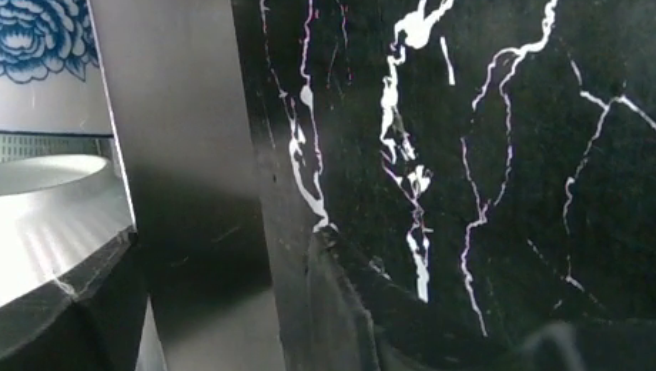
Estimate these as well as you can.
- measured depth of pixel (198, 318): 14.0cm.
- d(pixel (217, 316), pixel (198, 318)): 0.5cm.
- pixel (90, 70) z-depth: 14.2cm.
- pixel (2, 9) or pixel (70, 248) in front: Pixel (2, 9).
